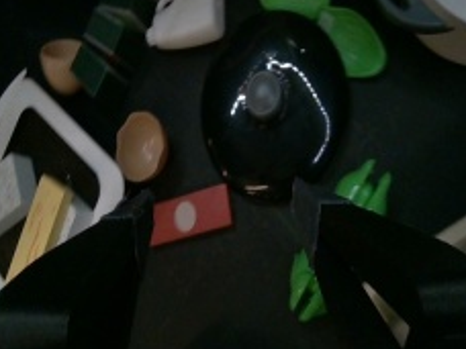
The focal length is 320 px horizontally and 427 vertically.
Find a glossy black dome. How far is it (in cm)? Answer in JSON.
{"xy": [274, 111], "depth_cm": 22.4}
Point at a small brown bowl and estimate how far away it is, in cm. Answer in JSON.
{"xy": [142, 150], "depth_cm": 27.6}
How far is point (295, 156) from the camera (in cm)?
23.1
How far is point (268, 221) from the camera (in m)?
0.247
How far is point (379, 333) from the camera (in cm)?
10.5
